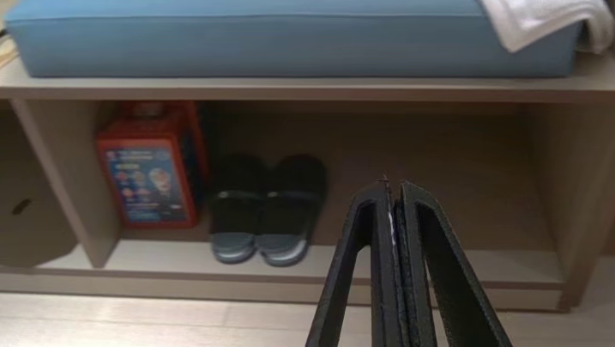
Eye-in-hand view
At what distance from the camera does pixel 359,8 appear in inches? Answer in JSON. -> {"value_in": 27.1}
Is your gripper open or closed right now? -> It looks closed.
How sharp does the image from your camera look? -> The image is rather blurry and soft, especially in the background.
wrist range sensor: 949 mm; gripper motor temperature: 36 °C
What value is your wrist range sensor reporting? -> 949 mm
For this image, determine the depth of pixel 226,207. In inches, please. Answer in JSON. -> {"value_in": 40.4}
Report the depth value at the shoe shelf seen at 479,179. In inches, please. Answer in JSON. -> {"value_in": 42.6}
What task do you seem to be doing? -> I may be about to handle the slippers in the compartment under the bench, but the exact task isn't clear.
